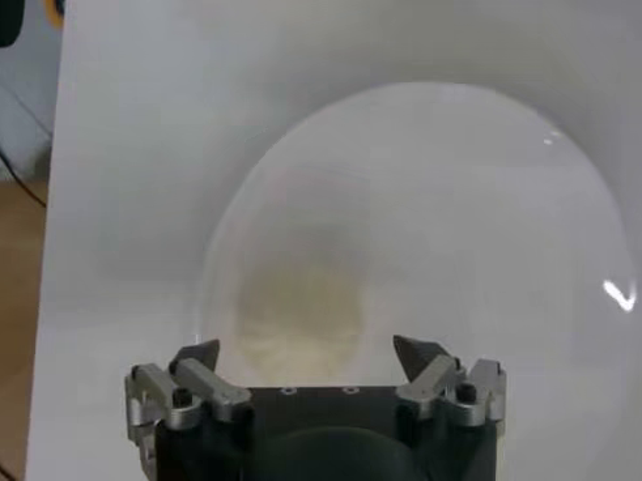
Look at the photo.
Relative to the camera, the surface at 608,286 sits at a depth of 0.324 m.
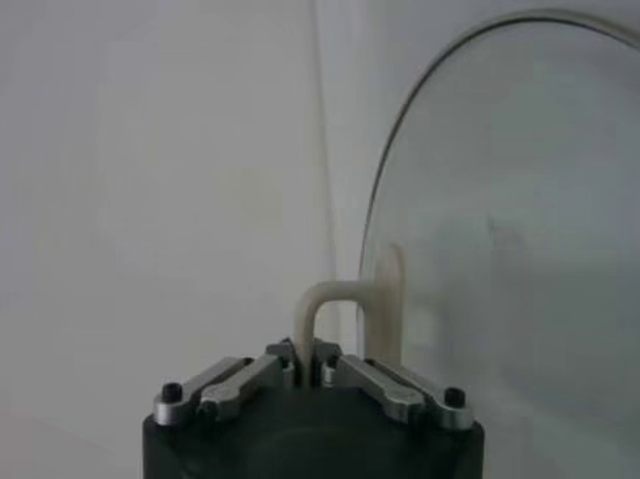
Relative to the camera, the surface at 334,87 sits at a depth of 0.392 m.
